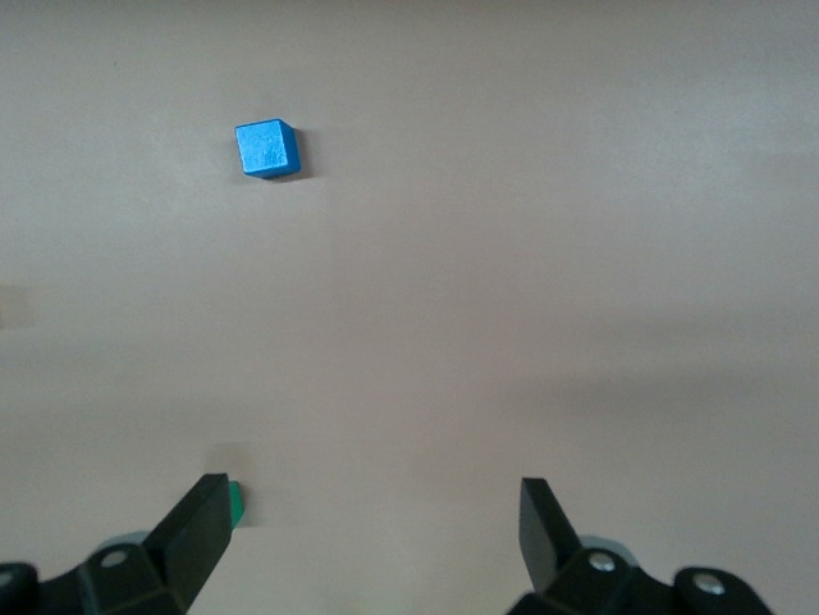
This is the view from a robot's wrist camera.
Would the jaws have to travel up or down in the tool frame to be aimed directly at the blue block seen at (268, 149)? up
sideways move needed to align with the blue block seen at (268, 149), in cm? 13.4cm left
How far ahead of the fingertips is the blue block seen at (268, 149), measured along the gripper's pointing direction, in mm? 367mm
